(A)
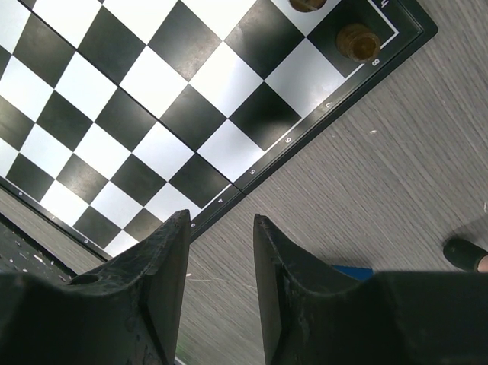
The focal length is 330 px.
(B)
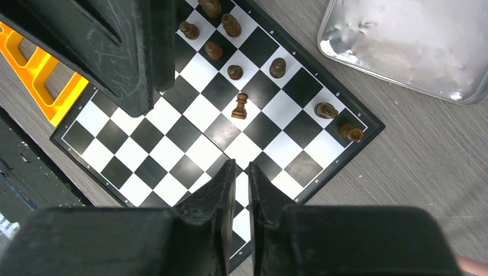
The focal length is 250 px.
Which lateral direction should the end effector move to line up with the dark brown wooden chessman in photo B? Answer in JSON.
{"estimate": "right"}
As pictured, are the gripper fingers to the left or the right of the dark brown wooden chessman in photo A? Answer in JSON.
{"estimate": "left"}
